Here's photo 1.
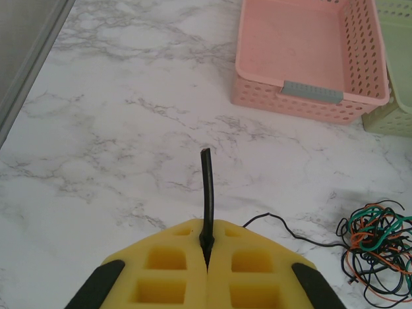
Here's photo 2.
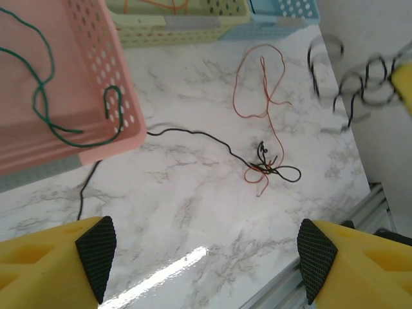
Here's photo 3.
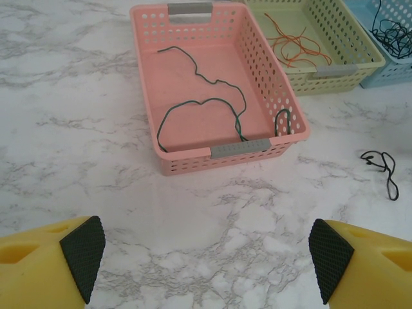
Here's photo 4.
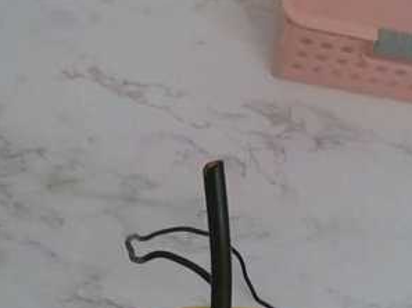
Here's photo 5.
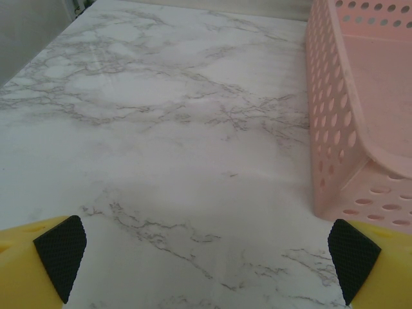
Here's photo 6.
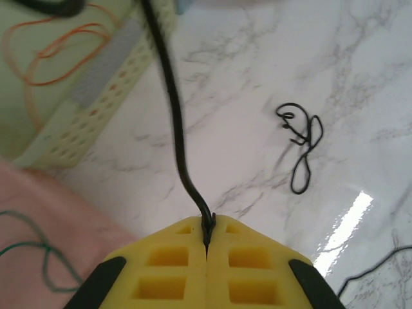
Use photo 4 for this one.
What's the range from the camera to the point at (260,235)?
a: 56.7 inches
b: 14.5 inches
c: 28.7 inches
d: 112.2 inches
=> b
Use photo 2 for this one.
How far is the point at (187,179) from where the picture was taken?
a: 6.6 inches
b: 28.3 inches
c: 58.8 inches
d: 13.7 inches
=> d
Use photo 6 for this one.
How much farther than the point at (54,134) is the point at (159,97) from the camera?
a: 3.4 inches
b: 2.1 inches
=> a
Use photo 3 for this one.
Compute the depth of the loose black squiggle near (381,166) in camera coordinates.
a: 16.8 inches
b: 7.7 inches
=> a
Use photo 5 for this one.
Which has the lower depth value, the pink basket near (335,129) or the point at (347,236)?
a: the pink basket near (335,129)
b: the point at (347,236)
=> b
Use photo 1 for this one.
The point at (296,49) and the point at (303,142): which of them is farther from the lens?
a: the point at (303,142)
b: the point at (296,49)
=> b
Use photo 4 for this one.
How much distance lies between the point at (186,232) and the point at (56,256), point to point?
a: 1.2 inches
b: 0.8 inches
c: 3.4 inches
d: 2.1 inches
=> c
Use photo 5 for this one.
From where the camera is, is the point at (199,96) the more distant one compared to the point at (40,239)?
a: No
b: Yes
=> b
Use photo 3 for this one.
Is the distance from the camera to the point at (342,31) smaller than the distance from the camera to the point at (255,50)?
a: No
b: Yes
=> a
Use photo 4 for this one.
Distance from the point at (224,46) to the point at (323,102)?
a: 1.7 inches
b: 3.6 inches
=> b
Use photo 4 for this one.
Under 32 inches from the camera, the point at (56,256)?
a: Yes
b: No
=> a
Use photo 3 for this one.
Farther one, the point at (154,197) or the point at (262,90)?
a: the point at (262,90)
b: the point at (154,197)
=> a
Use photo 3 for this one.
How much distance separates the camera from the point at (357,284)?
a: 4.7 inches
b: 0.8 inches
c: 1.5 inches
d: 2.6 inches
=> d
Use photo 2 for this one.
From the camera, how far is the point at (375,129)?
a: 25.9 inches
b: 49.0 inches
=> a
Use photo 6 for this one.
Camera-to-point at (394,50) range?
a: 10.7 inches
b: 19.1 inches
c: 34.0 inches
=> a
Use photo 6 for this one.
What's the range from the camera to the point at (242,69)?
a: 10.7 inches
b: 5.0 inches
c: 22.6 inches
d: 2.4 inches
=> a
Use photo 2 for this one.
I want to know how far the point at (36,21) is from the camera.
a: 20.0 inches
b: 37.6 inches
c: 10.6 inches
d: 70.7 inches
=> c
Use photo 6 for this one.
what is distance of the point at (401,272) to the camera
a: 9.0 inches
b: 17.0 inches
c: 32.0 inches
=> a
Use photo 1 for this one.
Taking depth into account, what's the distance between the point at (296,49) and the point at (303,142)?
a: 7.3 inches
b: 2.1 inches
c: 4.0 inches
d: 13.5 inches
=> a
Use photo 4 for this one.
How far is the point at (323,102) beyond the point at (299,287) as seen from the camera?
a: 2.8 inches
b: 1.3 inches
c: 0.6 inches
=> a
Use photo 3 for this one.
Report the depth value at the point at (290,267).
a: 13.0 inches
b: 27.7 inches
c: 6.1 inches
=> a
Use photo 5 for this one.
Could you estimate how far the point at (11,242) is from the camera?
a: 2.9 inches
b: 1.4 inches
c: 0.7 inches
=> a
